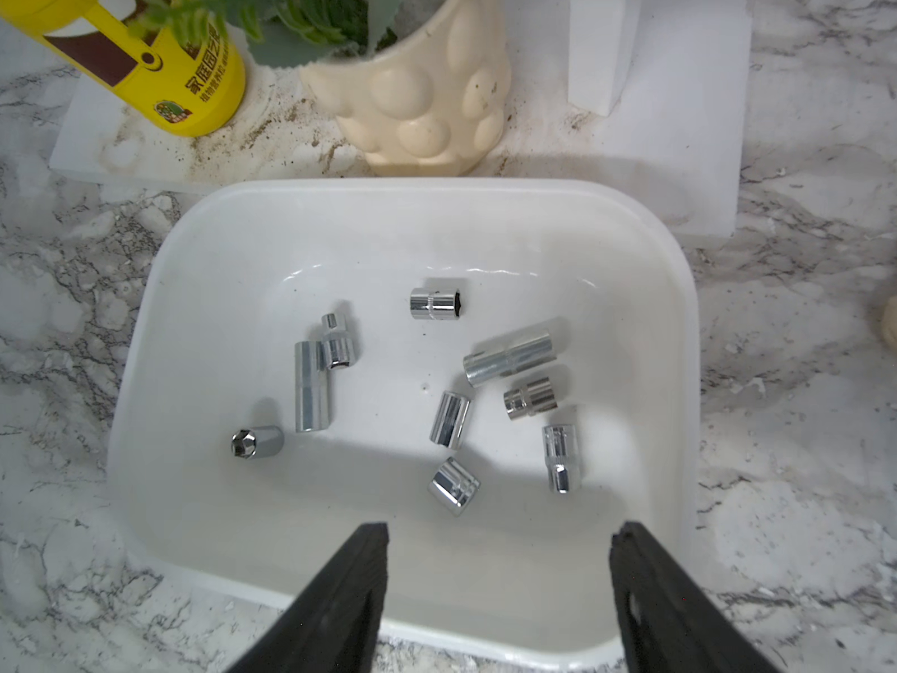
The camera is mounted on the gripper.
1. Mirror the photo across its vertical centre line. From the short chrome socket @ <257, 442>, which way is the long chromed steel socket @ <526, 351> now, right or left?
Left
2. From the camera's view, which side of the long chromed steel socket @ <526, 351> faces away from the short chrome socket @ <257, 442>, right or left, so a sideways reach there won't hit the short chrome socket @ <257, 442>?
Right
